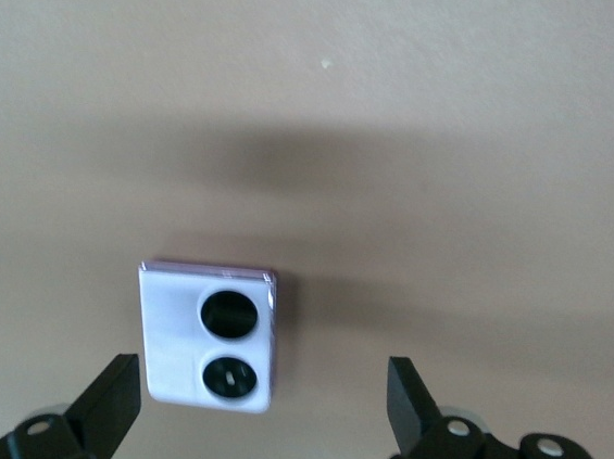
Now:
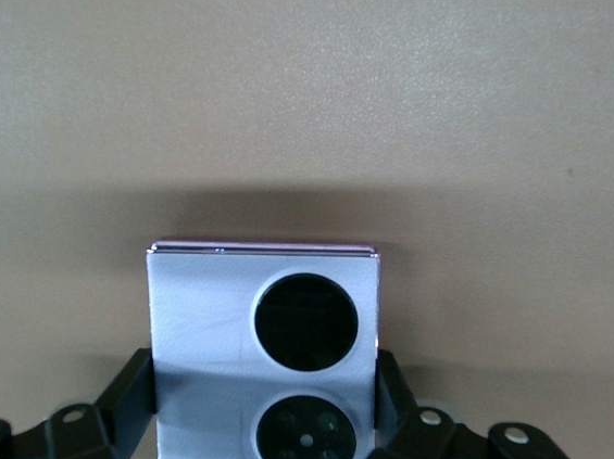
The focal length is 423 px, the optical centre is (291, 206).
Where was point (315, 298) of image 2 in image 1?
[240, 305]
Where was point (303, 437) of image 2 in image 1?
[230, 379]
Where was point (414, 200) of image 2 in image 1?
[307, 250]
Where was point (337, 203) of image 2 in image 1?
[261, 247]
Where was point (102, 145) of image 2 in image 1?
[121, 199]
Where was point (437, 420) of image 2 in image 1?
on the gripper
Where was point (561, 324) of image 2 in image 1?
[390, 330]
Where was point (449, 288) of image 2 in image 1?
[325, 302]
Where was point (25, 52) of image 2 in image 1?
[74, 137]
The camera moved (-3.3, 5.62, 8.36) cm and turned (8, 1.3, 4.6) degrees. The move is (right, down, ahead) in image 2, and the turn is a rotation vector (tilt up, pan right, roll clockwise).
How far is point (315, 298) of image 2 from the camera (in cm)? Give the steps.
In image 1: (240, 305)
Lens distortion: small
Without the rotation = (240, 305) rotated by (-8, -1.3, -4.6) degrees = (239, 375)
Disparity in y = 375 − 298 = 77 px
Pixels from centre = 375 − 206 = 169 px
Depth = (focal length × move down − pixels from centre × move ahead) / disparity = (423 × 5.62 − 169 × 8.36) / 77 = (2377.26 − 1412.84) / 77 = 964.42 / 77 = 12.5 cm
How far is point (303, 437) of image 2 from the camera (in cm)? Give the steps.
In image 1: (230, 379)
Lens distortion: small
Without the rotation = (230, 379) rotated by (-8, -1.3, -4.6) degrees = (233, 459)
Disparity in x = 233 − 303 = -70 px
Pixels from centre = 233 − 291 = -58 px
Depth = (focal length × move right − pixels from centre × move ahead) / disparity = (423 × (-3.3) − (-58) × 8.36) / (-70) = (-1395.9 − (-484.88)) / (-70) = -911.02 / (-70) = 13.0 cm
